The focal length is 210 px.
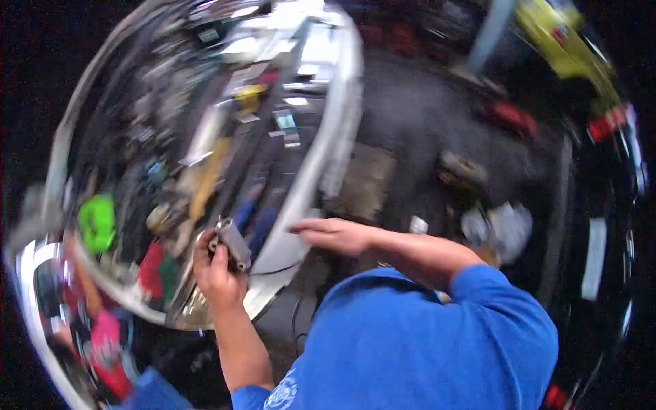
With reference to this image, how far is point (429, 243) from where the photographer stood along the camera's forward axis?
0.334 metres

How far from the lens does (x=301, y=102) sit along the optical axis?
52.1 cm

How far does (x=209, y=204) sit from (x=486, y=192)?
4.942ft

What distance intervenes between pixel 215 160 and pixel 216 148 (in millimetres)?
31

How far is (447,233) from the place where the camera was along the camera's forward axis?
124.7 centimetres

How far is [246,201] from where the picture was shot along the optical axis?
48.5 cm

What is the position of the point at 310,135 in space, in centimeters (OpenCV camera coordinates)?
(-5.2, -22.8, 57.2)

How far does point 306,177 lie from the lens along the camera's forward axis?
58.6 centimetres

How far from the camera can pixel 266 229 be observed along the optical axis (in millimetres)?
542

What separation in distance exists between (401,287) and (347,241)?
13.2 centimetres

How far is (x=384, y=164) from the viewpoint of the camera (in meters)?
1.234

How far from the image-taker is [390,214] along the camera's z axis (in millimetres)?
1225

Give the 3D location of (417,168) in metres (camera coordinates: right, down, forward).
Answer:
(0.583, -0.306, 1.278)

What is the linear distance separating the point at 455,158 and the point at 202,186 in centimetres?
142.1

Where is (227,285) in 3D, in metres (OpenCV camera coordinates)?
(-0.148, 0.103, 0.268)

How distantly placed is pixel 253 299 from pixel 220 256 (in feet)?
1.273

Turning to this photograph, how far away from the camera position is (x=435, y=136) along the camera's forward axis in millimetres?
1234
